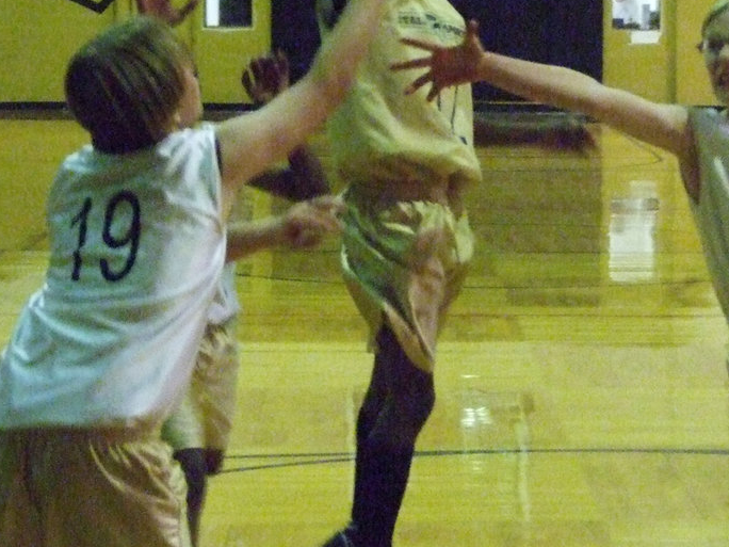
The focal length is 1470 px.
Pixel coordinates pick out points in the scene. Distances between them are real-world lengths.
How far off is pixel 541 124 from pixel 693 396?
11696 mm

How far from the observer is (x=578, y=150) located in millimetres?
14578

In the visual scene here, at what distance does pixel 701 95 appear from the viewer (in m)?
17.4

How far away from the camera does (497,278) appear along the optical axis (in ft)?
26.4

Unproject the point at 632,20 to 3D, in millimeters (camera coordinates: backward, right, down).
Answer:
(-17400, 3208, -3025)

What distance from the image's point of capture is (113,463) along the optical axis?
7.56 ft

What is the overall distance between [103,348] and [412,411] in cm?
128

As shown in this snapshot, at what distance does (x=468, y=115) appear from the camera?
3563mm

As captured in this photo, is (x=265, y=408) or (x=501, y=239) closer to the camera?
(x=265, y=408)

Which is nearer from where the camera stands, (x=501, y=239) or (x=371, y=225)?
(x=371, y=225)

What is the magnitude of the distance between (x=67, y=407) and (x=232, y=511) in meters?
2.08

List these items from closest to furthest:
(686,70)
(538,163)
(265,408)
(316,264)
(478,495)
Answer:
(478,495)
(265,408)
(316,264)
(538,163)
(686,70)

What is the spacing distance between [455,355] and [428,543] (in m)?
2.31

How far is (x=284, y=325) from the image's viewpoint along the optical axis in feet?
22.7

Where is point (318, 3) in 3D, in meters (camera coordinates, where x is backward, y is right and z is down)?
(-3.57, -0.11, -0.66)

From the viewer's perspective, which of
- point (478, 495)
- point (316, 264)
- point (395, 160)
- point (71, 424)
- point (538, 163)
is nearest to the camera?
point (71, 424)

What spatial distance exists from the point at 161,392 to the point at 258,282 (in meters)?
5.69

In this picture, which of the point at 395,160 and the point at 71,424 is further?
the point at 395,160

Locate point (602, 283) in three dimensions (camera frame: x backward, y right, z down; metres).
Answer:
(-7.84, 1.28, 0.05)

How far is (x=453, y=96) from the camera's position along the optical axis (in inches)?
138

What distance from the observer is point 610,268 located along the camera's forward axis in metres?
8.28

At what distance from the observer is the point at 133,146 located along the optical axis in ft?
7.96

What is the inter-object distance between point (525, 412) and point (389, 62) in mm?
2293
